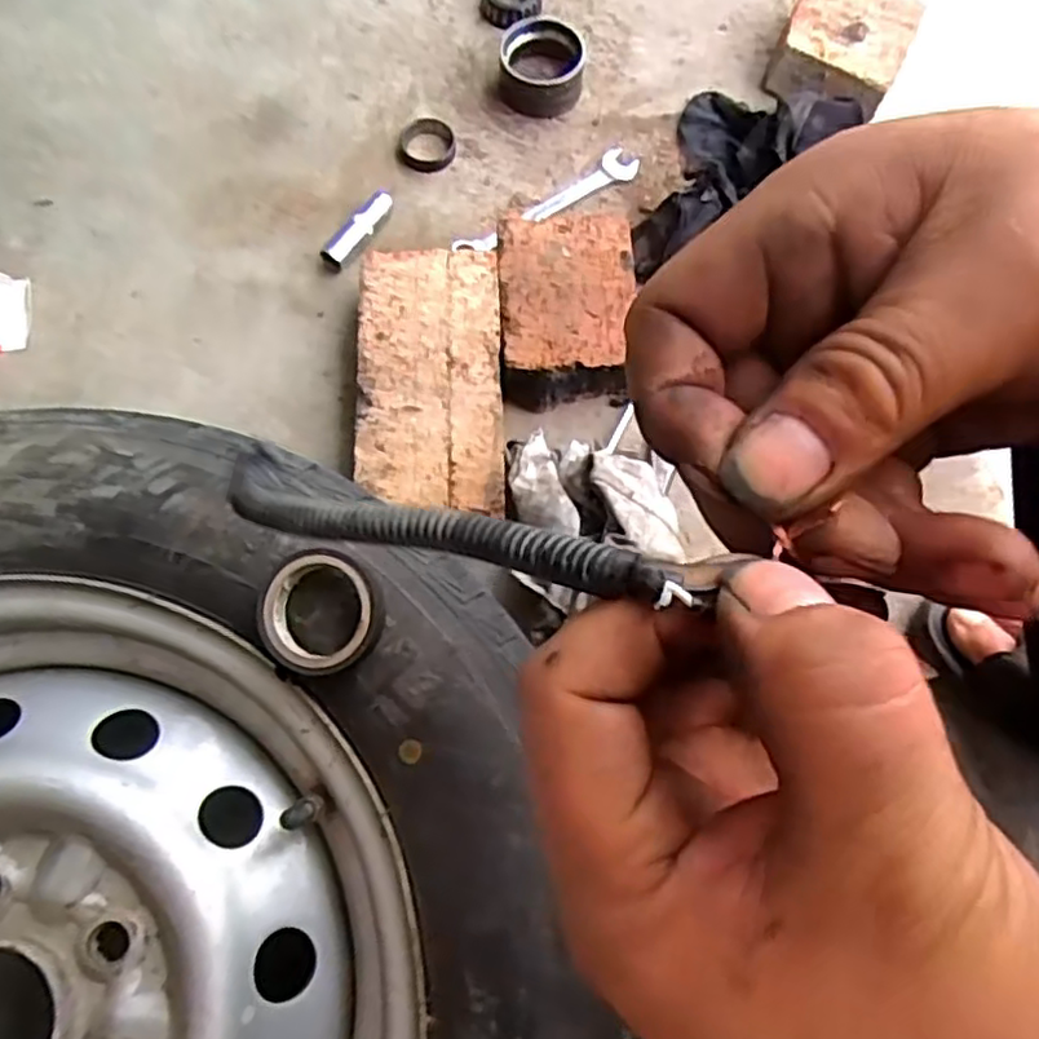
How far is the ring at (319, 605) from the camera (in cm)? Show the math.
Opposite edges: (319, 548), (319, 676)
True size ≈ 6.1 cm
Apparent size = 676 - 548 = 128 px
Focal length ≈ 800 px
Distance from the camera = focal length · true size / apparent size = 800 · 6.1 / 128 = 38.1 cm
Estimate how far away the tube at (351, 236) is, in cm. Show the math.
Opposite edges: (390, 195), (326, 265)
True size ≈ 8.0 cm
Apparent size = √((390 - 326)² + (265 - 195)²) = 95 px
Distance from the camera = focal length · true size / apparent size = 800 · 8.0 / 95 = 67.4 cm
